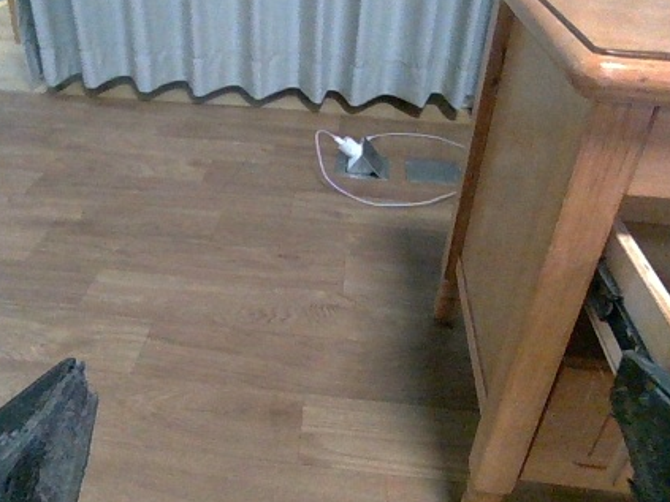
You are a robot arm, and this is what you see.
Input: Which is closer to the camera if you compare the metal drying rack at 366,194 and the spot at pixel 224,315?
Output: Not found
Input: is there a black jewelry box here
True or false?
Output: False
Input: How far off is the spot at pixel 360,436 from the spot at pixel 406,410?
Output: Roughly 0.080 metres
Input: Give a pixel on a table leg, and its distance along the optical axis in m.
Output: 537,346, 0.517 metres
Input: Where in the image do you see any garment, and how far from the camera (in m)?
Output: Not found
